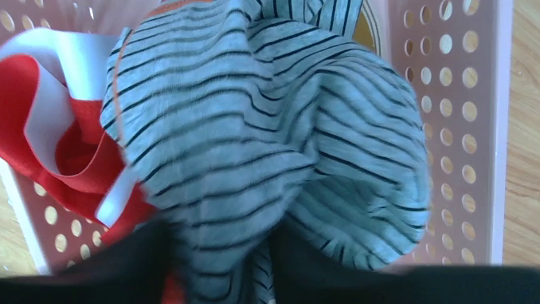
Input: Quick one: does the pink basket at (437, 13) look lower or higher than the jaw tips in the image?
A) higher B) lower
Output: A
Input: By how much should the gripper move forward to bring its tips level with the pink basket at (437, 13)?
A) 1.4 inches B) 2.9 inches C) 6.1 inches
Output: B
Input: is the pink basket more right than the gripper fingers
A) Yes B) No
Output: A
